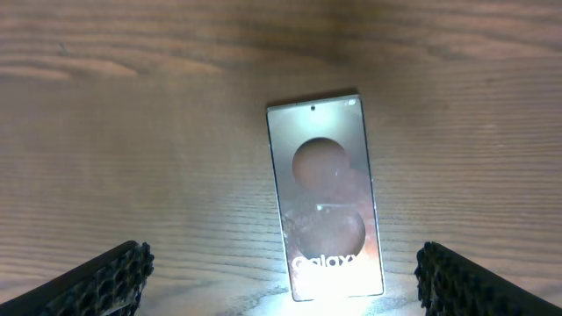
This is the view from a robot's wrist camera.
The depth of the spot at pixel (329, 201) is 228 mm.
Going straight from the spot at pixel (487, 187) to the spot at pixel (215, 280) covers 240 mm.
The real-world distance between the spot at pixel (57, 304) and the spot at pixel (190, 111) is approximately 196 mm.
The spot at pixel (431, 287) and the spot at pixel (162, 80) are 238 mm apart.
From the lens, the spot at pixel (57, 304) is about 61 mm away.
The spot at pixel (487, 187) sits 227 mm from the camera.
